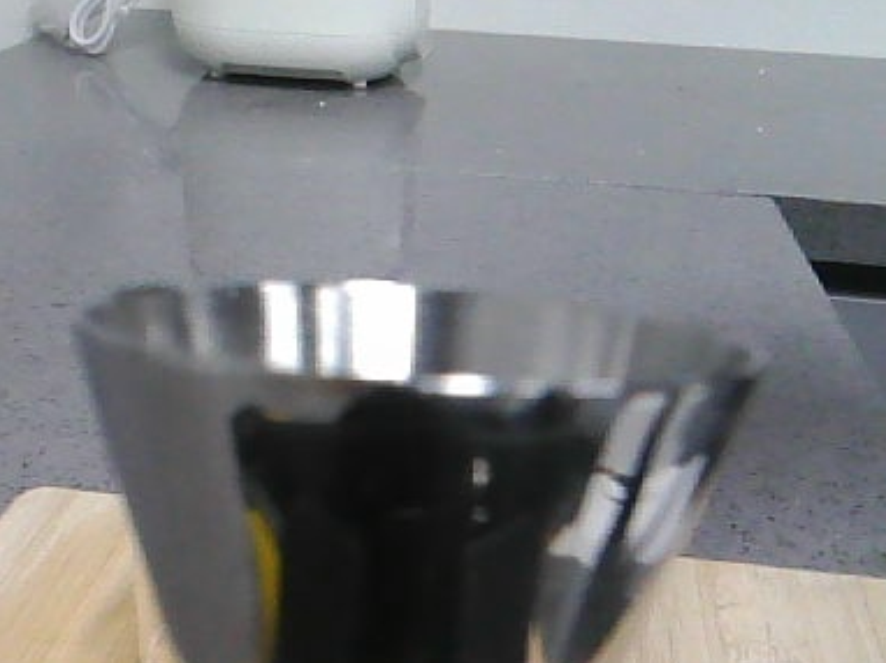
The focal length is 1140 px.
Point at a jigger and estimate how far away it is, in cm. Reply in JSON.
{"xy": [409, 499], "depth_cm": 6.3}
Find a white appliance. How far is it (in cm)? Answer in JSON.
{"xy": [311, 35], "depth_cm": 93.6}
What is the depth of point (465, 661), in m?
0.07
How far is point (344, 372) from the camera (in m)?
0.12
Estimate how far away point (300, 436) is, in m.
0.06
